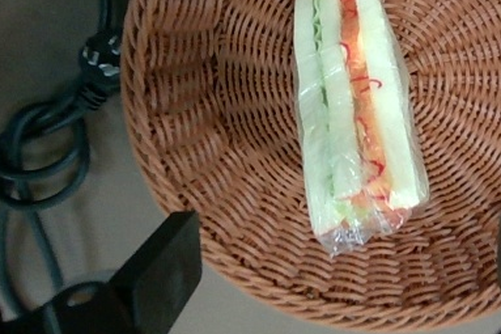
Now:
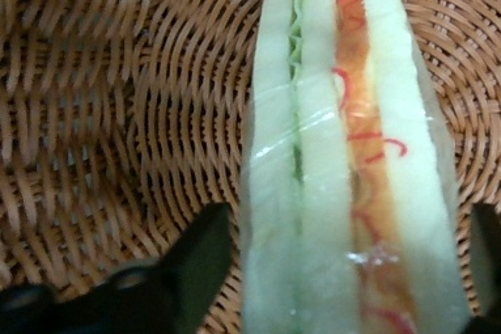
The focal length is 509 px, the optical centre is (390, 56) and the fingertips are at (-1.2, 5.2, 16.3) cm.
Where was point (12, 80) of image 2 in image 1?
[152, 61]
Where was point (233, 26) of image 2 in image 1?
[276, 16]
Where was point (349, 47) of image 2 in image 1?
[348, 29]
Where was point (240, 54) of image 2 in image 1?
[282, 34]
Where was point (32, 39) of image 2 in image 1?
[160, 35]
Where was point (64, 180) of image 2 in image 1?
[184, 118]
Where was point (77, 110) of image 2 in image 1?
[187, 77]
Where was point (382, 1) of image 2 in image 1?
out of view
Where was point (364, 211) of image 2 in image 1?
[360, 116]
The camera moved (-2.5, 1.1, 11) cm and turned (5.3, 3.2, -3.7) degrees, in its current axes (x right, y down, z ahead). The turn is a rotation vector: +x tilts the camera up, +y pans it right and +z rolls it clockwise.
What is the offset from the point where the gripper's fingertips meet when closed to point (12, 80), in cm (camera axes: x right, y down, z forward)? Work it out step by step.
Same point in image 1: (152, 61)
Lens distortion: small
With the camera's turn undone = (152, 61) rotated by (-5.3, -3.2, 3.7) degrees = (114, 92)
Parallax in x = 114 − 12 = 102 px
Pixels from centre = 114 − 390 = -276 px
Depth = (focal length × move right − pixels from centre × move ahead) ÷ parallax = (509 × (-2.5) − (-276) × 11) ÷ 102 = (-1272.5 − (-3036)) ÷ 102 = 1763.5 ÷ 102 = 17.3 cm
Right of the camera ≈ -13.0 cm
Down from the camera ≈ 0.8 cm
Offset = (right, down, depth) − fingertips = (-13.0, 0.8, 17.3) − (-1.2, 5.2, 16.3) = (-11.8, -4.4, 1.0) cm
Between the fingers? no
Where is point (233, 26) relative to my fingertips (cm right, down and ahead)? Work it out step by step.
Same point in image 1: (276, 16)
Lens distortion: small, but the point shifts too little to triangulate reliably
Estimated depth ≈ 20.6 cm
Right of the camera = (x − centre x) × depth ÷ focal length = (233 − 390) × 20.6 ÷ 509 = -6.4 cm
Down from the camera = (y − centre y) × depth ÷ focal length = (26 − 56) × 20.6 ÷ 509 = -1.2 cm
Offset = (right, down, depth) − fingertips = (-6.4, -1.2, 20.6) − (-1.2, 5.2, 16.3) = (-5.2, -6.4, 4.3) cm
Between the fingers? no
